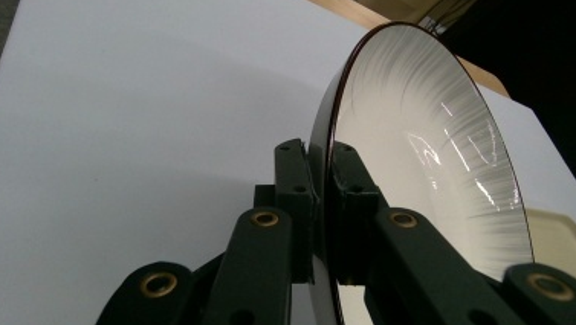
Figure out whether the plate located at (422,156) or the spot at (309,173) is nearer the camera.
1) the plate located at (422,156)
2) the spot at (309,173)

2

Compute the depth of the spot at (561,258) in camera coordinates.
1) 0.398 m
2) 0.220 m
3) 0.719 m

1

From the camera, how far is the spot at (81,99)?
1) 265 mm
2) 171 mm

2

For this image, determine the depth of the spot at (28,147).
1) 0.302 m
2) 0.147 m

2

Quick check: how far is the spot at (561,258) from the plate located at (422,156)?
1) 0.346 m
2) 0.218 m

1

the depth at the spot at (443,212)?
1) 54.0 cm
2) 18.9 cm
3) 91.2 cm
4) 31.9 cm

2

